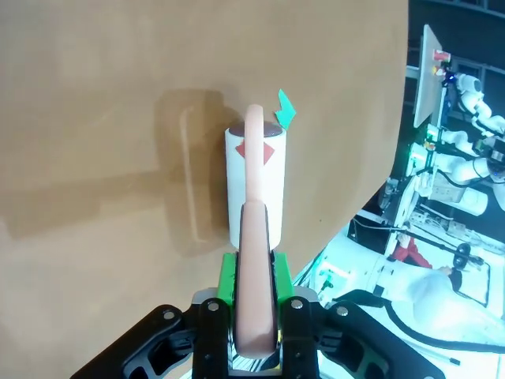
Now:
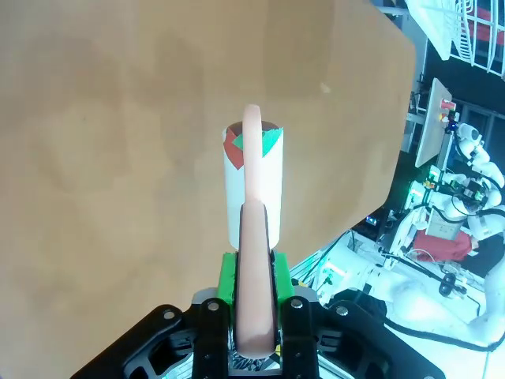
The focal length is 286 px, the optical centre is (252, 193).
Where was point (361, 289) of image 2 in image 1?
[371, 291]
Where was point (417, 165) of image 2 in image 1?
[416, 125]
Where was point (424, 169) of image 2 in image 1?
[421, 129]
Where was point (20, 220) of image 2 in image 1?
out of view
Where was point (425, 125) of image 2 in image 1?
[421, 78]
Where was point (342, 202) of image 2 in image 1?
[336, 189]
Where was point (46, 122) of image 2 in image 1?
out of view
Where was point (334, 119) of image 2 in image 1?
[304, 52]
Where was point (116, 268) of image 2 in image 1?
out of view
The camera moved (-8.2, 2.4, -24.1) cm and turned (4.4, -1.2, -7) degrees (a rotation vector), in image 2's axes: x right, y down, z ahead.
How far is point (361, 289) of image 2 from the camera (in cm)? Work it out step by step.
In image 1: (371, 291)
Lens distortion: too large to triangulate
Depth by eye ≈ 90.1 cm
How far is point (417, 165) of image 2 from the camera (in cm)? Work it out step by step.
In image 1: (416, 125)
Lens distortion: too large to triangulate
Depth by eye ≈ 166.1 cm
